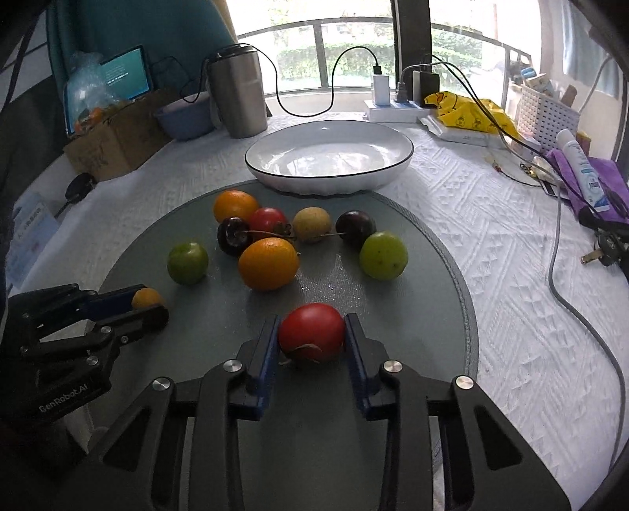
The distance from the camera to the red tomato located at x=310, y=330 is 0.10 m.
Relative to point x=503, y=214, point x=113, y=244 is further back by 0.05 m.
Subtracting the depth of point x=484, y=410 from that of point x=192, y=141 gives 0.37 m.
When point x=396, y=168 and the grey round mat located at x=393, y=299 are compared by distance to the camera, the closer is the grey round mat located at x=393, y=299.
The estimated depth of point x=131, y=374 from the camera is 0.12 m.
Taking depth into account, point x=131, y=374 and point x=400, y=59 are 0.61 m apart.
